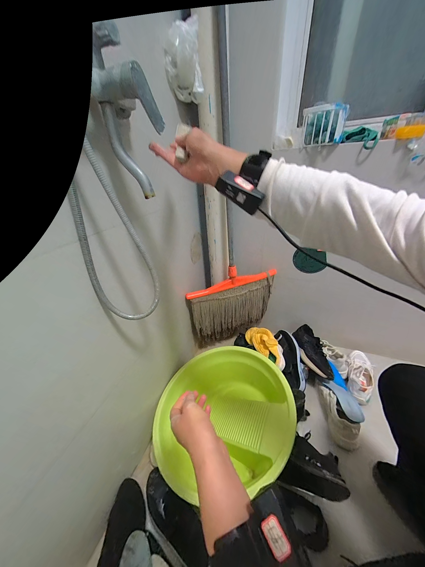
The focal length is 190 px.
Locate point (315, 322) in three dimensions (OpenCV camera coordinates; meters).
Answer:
(0.564, 0.212, 1.062)

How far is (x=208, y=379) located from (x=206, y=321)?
262mm

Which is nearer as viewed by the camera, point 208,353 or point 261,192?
point 261,192

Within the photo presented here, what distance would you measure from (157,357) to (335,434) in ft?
2.29

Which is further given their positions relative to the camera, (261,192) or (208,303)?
(208,303)

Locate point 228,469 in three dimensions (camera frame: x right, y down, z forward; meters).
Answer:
(0.021, 0.245, 0.256)

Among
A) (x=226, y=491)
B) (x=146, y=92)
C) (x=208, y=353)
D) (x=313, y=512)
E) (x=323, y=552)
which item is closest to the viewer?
(x=226, y=491)

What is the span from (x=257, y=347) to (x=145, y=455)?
58.7cm

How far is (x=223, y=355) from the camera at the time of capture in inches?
34.63

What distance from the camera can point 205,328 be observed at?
3.196 ft

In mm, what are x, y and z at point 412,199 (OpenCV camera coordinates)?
(230, -96, 223)

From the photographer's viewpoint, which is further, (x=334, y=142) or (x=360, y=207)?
(x=334, y=142)

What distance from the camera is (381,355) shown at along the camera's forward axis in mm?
1001

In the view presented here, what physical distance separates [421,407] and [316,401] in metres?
0.44

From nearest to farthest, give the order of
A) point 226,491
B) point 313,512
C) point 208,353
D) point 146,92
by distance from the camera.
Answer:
point 226,491 → point 146,92 → point 313,512 → point 208,353

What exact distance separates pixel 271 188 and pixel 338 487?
852 millimetres

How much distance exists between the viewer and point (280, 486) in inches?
23.68

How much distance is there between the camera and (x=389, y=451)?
66.1cm

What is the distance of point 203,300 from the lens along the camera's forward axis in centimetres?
88.4

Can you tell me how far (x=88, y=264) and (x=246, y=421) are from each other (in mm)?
685

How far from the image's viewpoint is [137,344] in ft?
1.98

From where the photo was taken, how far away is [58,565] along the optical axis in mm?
474

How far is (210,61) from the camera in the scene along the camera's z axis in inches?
21.74
